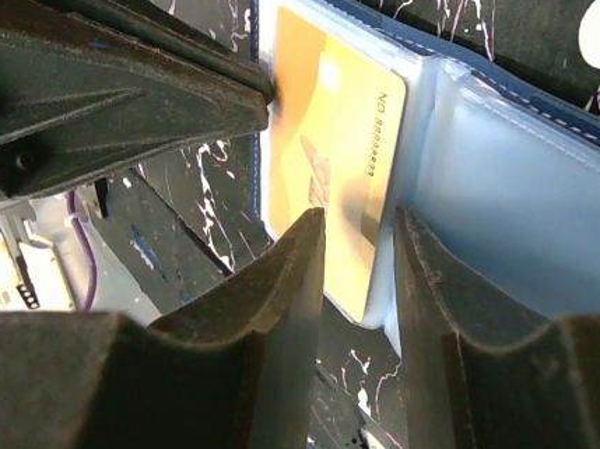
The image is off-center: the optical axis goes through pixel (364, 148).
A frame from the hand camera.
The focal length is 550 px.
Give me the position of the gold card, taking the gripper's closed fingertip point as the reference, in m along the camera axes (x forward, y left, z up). -0.005, 0.005, 0.032
